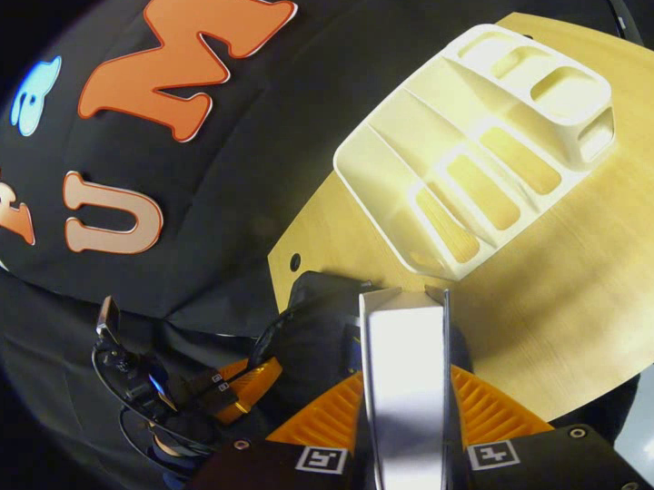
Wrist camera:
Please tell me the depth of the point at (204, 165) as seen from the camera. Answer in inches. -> 23 inches
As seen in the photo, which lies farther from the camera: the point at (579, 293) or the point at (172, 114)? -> the point at (172, 114)
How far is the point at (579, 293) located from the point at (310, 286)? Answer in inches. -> 19 inches
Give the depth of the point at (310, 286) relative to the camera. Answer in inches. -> 24 inches
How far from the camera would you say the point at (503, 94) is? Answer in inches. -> 11 inches
